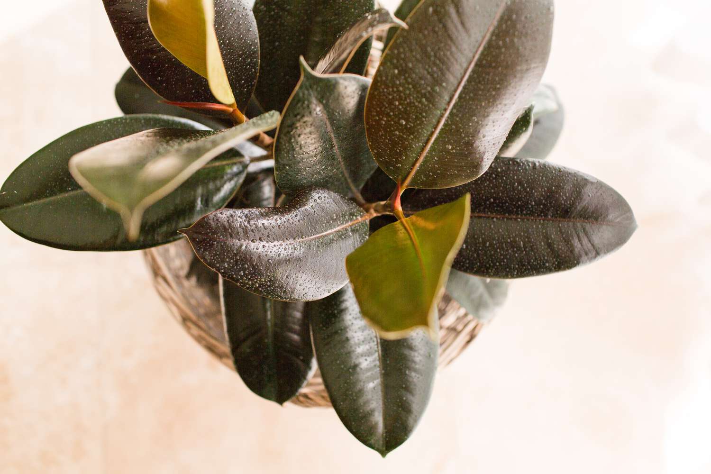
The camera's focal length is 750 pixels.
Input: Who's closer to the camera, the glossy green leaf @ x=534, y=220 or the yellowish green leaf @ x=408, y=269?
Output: The yellowish green leaf.
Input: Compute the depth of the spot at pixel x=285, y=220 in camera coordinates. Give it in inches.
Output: It's about 17.5 inches away.
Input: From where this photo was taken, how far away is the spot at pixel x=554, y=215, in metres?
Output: Its depth is about 0.517 metres.
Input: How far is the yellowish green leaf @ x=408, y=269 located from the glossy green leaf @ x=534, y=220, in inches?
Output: It's about 6.0 inches.
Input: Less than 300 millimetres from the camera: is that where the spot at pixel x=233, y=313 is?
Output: no
